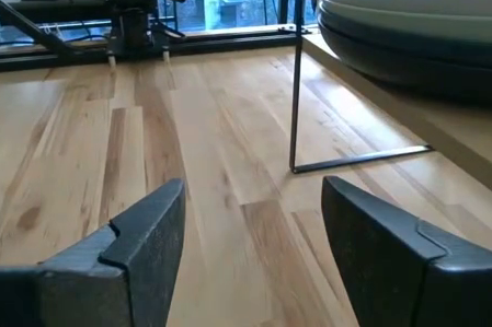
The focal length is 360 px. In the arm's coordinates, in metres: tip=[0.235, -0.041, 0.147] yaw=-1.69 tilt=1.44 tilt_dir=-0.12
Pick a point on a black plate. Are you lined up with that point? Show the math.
Black plate: pixel (446, 80)
Spot straight below the gripper: below the picture
Offset right in the picture ≈ 0.101 m
Offset up in the picture ≈ 0.080 m
Picture right, in the arm's axes = (cos(yaw), sin(yaw)) = (cos(-1.69), sin(-1.69)) = (-0.119, -0.993)
Picture up, in the arm's axes = (-sin(yaw), cos(yaw)) = (0.993, -0.119)
Move = offset right × picture right + offset up × picture up = 0.101 × (-0.119, -0.993) + 0.080 × (0.993, -0.119) = (0.067, -0.110) m
New position = tip + move = (0.235, -0.041) + (0.067, -0.110) = (0.302, -0.151) m
Length of the move = √(0.067² + (-0.110)²) = 0.129 m
Lined up (within 0.02 m)? 0.129 ≥ 0.02, so no
